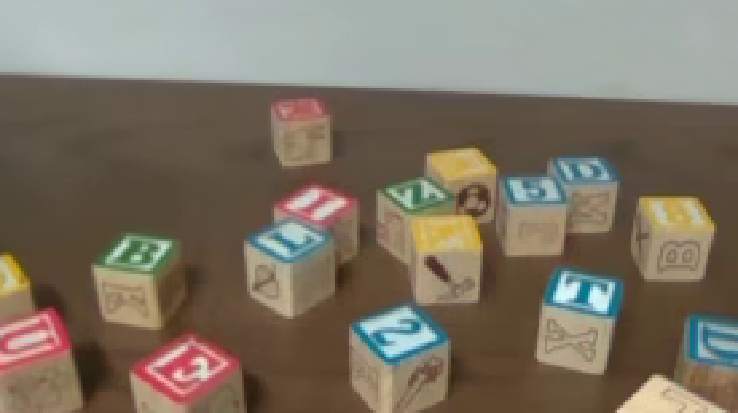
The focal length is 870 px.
Teleop here, how wide is the yellow-topped cube at (444, 234) so I can set the jaws? Measure in meters. Number only.
0.032
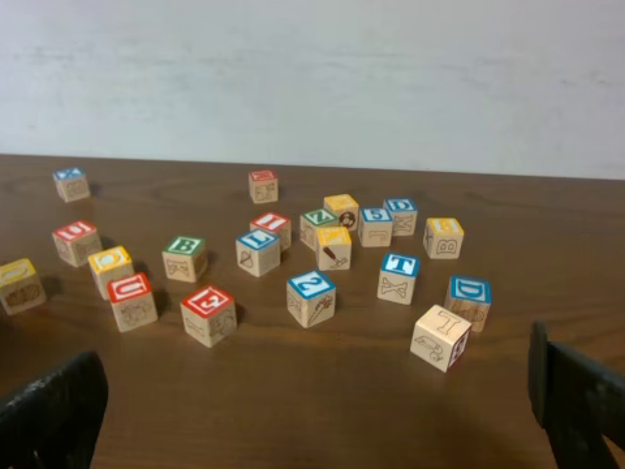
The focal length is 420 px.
Teleop here, how wide is the red-lettered cube at (207, 306) so I can set the jaws? Measure in meters. Number only.
0.044
